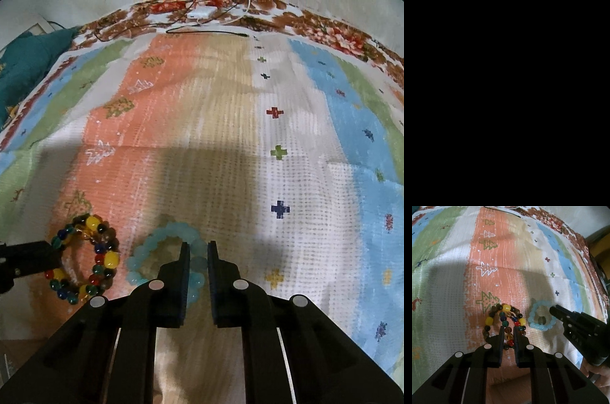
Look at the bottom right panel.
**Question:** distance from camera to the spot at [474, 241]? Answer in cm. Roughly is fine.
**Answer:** 16 cm

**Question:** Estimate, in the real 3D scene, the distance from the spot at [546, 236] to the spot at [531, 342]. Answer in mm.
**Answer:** 479 mm

